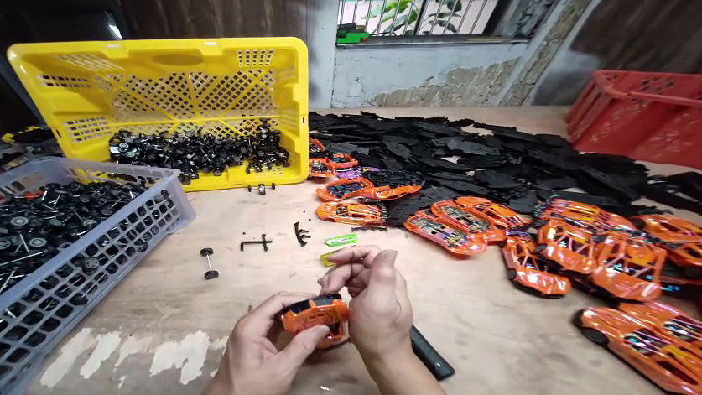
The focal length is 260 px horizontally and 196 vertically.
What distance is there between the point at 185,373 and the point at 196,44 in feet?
2.002

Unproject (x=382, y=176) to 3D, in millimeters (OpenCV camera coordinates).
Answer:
(62, -62, 626)

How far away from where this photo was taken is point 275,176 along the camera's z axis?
59.5 cm

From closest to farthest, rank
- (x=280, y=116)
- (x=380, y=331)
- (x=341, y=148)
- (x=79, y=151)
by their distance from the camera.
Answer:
1. (x=380, y=331)
2. (x=79, y=151)
3. (x=280, y=116)
4. (x=341, y=148)

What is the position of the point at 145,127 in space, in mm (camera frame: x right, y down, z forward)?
(-497, -229, 534)

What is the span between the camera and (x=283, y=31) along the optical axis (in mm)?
1590

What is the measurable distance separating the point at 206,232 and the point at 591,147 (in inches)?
42.70

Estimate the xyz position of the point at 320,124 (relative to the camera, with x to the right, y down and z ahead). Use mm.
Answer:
(-115, -345, 933)

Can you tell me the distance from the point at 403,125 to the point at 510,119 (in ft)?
1.636

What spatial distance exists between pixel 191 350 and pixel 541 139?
107.2 cm

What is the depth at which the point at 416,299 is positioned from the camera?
0.384 meters

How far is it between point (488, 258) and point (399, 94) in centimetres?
206.4

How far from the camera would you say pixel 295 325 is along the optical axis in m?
0.217

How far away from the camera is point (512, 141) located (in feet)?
2.884

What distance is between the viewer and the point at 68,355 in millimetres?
227

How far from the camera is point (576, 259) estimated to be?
440 mm

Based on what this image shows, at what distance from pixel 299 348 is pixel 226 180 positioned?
0.470 m

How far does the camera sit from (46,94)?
327mm

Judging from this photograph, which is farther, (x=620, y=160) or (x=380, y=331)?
(x=620, y=160)

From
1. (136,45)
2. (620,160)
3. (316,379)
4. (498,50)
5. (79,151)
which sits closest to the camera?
(316,379)

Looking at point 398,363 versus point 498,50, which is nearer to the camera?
point 398,363

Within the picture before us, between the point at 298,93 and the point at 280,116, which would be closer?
the point at 298,93

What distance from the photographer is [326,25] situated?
62.39 inches
